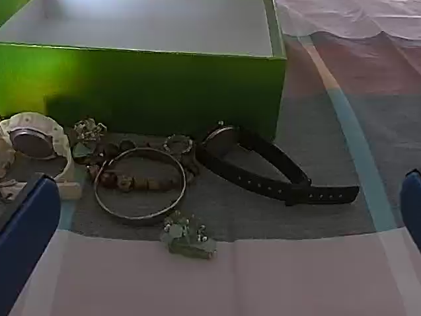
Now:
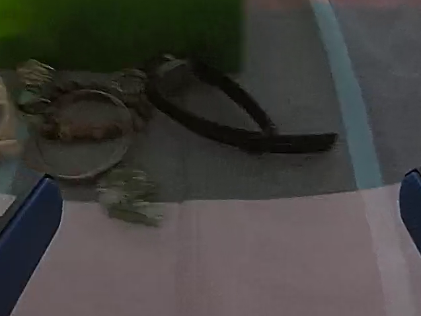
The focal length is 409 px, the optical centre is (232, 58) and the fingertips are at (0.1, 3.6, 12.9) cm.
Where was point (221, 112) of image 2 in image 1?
[261, 169]
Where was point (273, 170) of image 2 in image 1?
[305, 218]
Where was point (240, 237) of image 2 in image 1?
[283, 267]
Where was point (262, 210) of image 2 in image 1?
[298, 248]
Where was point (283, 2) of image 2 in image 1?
[300, 88]
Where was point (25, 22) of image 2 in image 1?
[78, 83]
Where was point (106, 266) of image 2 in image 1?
[167, 291]
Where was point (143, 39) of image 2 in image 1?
[189, 110]
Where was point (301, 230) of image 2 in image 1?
[333, 261]
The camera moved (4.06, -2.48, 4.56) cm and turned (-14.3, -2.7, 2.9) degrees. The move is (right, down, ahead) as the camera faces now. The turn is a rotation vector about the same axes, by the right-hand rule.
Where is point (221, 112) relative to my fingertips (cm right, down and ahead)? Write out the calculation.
Match in image 1: (261, 169)
Lens distortion: small
With the camera's turn undone = (261, 169) rotated by (14.3, 2.7, -2.9) degrees = (282, 63)
Shift in x = 282 − 221 = 61 px
Pixels from centre = 282 − 232 = 50 px
Depth = (focal length × move right − pixels from centre × move ahead) ÷ shift = (409 × 4.06 − 50 × 4.56) ÷ 61 = (1660.54 − 228) ÷ 61 = 1432.54 ÷ 61 = 23.5 cm
Right of the camera = (x − centre x) × depth ÷ focal length = (221 − 232) × 23.5 ÷ 409 = -0.6 cm
Down from the camera = (y − centre y) × depth ÷ focal length = (112 − 58) × 23.5 ÷ 409 = 3.1 cm
From the fingertips = (right, down, depth) − fingertips = (-0.6, 3.1, 23.5) − (0.1, 3.6, 12.9) = (-0.7, -0.5, 10.6) cm
Between the fingers? no
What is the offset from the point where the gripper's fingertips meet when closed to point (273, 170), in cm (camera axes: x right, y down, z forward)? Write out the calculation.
Match in image 1: (305, 218)
Lens distortion: too large to triangulate
Depth ≈ 21.3 cm
Right of the camera ≈ 2.2 cm
Down from the camera ≈ 6.0 cm
From the fingertips = (right, down, depth) − fingertips = (2.2, 6.0, 21.3) − (0.1, 3.6, 12.9) = (2.1, 2.4, 8.4) cm
Between the fingers? no
